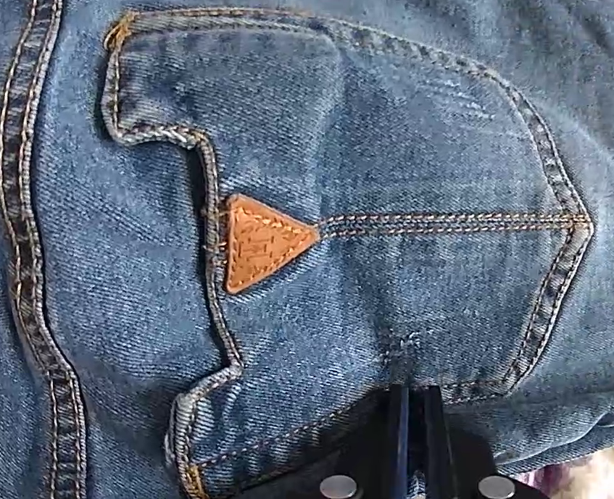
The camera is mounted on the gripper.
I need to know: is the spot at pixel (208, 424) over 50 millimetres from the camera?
yep
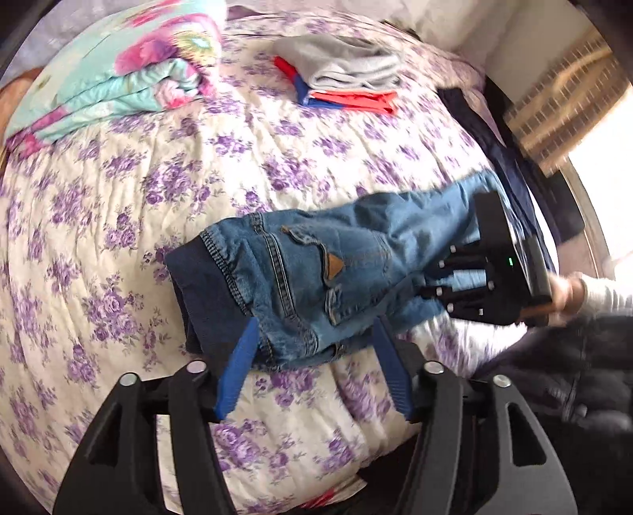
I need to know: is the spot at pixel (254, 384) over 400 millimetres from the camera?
nope
